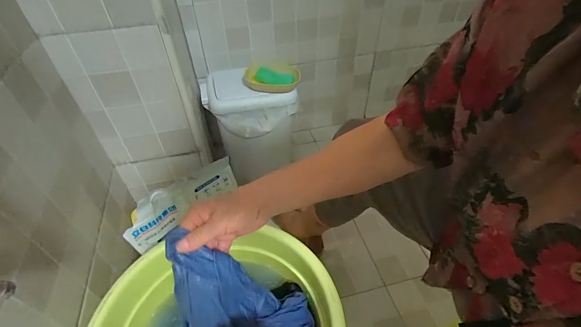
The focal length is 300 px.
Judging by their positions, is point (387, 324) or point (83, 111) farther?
point (387, 324)

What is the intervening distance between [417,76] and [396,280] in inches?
25.17

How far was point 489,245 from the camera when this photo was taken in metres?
0.264

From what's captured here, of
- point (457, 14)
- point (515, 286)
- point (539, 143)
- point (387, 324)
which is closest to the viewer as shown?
point (539, 143)

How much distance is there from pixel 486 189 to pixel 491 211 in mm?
19

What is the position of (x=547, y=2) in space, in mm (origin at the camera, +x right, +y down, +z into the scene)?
(163, -102, 192)

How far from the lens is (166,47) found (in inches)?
22.80

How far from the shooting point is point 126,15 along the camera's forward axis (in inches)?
20.42

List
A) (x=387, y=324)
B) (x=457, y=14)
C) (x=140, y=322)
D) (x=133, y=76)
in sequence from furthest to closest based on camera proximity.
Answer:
1. (x=457, y=14)
2. (x=387, y=324)
3. (x=133, y=76)
4. (x=140, y=322)

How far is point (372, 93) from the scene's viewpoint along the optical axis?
1260 mm

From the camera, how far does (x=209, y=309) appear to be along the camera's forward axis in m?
0.382

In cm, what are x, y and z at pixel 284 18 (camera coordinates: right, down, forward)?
(-1.8, -46.2, 96.8)

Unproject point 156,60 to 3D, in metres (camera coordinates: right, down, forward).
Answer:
(-0.256, -0.196, 0.581)

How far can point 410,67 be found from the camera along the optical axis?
48.91 inches

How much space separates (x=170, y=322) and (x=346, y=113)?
99.6cm

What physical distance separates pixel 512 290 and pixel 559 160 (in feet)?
0.366

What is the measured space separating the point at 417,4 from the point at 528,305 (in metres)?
1.125

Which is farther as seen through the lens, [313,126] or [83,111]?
[313,126]

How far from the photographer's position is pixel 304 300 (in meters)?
0.497

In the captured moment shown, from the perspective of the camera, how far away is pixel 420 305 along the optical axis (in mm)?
749

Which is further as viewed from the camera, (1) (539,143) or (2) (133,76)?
(2) (133,76)

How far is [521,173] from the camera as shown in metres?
0.234

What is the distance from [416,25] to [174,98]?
941 millimetres
